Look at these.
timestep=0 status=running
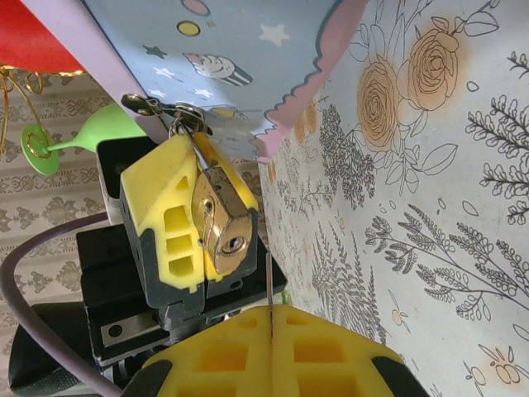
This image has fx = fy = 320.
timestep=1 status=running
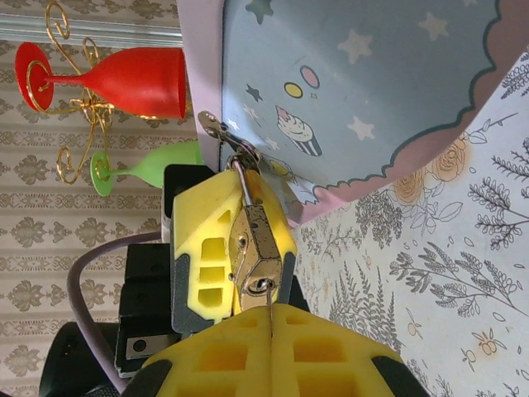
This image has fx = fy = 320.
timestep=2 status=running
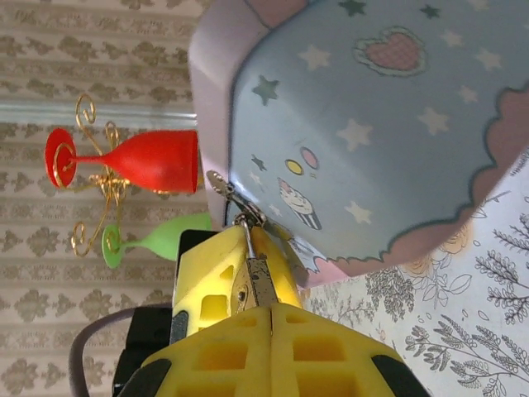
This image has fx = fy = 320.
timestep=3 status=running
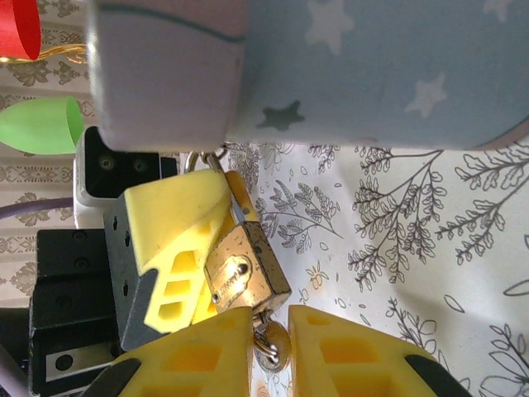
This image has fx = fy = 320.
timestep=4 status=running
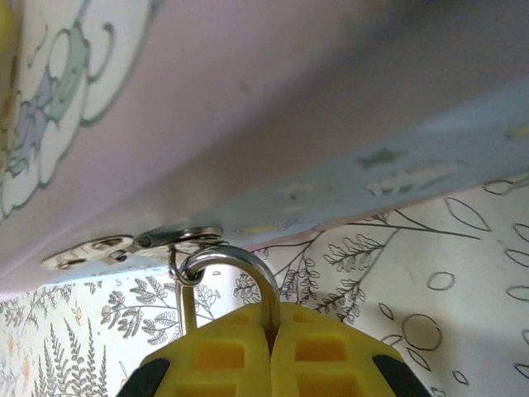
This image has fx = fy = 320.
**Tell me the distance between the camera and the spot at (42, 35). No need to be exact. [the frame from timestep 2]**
roughly 62 cm

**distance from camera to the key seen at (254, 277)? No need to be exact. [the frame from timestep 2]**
roughly 10 cm

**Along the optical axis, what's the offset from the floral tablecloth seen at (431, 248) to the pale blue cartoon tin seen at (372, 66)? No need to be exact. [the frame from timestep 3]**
roughly -4 cm

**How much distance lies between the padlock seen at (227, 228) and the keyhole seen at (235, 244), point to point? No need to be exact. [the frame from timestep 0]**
roughly 1 cm

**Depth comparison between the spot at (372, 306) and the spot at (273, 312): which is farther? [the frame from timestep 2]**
the spot at (372, 306)

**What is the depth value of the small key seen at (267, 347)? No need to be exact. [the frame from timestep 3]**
roughly 10 cm

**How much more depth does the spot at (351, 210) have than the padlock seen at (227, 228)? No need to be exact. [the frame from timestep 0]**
roughly 10 cm

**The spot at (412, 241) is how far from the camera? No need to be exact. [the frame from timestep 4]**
roughly 8 cm

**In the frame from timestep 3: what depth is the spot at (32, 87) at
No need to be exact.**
roughly 65 cm

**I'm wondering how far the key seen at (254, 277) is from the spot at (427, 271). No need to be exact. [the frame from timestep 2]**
roughly 16 cm

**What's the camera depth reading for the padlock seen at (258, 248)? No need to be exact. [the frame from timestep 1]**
roughly 10 cm

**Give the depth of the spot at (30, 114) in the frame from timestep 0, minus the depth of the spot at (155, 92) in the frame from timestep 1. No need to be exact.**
30 cm

